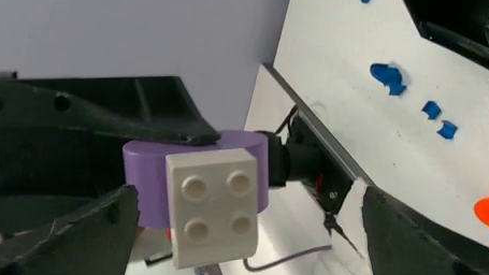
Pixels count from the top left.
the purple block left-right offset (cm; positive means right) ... -4
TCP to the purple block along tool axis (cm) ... 2
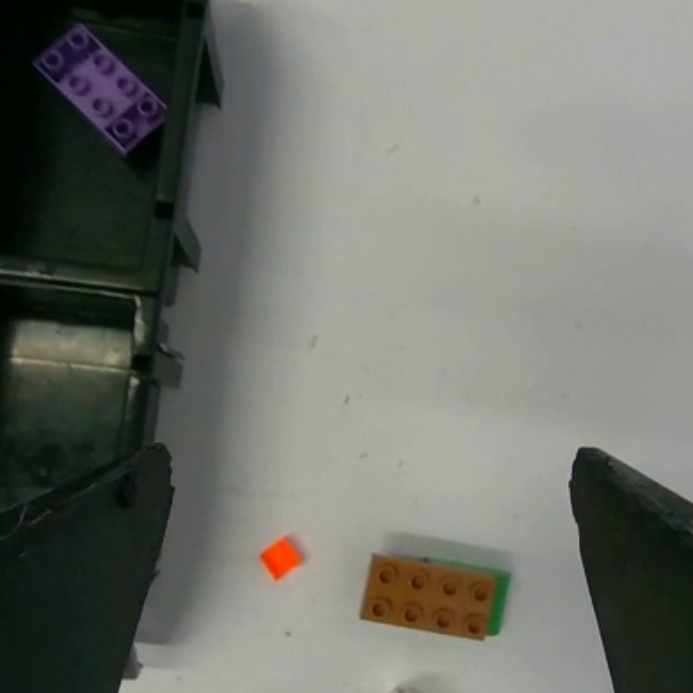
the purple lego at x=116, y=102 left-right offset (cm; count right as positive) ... -13
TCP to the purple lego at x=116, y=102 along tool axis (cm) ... 24
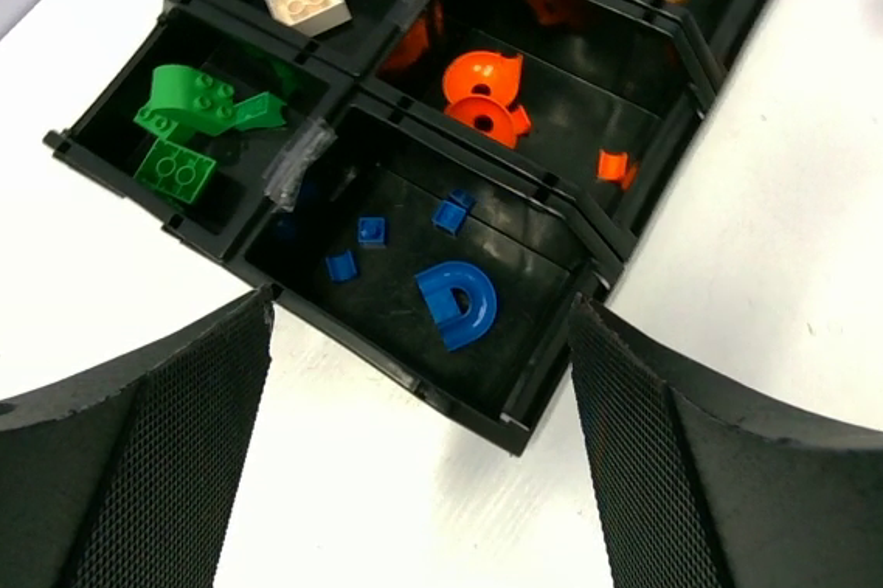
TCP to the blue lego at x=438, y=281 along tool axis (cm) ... 12
